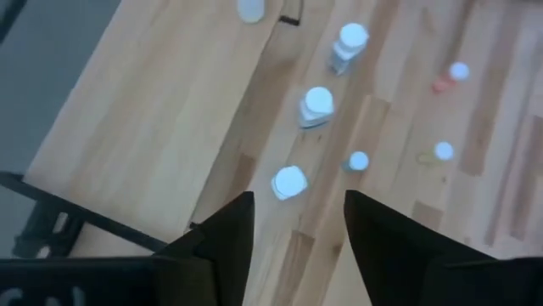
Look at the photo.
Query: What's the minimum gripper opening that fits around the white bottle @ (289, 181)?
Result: 4.8 centimetres.
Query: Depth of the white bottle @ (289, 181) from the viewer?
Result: 37.2 centimetres.
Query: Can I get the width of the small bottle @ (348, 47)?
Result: 3.9 centimetres.
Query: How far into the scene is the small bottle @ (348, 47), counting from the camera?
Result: 41.2 centimetres.
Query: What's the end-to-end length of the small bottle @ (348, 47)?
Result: 8.2 centimetres.
